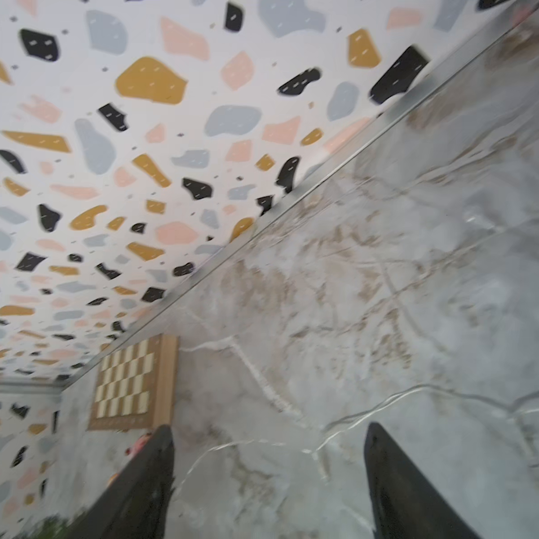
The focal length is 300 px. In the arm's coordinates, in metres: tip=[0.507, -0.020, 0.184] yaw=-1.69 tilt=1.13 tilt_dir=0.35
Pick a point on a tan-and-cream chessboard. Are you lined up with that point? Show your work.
Tan-and-cream chessboard: pixel (133, 399)
Going straight down, the gripper lands at: (443, 438)
Offset right in the image ≈ -0.411 m
Offset up in the image ≈ 0.041 m
Image right, in the arm's axes = (cos(yaw), sin(yaw)) = (cos(-1.69), sin(-1.69)) = (-0.119, -0.993)
Image up, in the arm's axes = (-sin(yaw), cos(yaw)) = (0.993, -0.119)
Move = offset right * image right + offset up * image up = -0.411 * (-0.119, -0.993) + 0.041 * (0.993, -0.119) = (0.090, 0.403) m
New position = tip + move = (0.507, -0.020) + (0.090, 0.403) = (0.597, 0.383) m
Length of the move = sqrt(0.090^2 + 0.403^2) = 0.413 m
Lined up (within 0.02 m)? 0.413 >= 0.02, so no
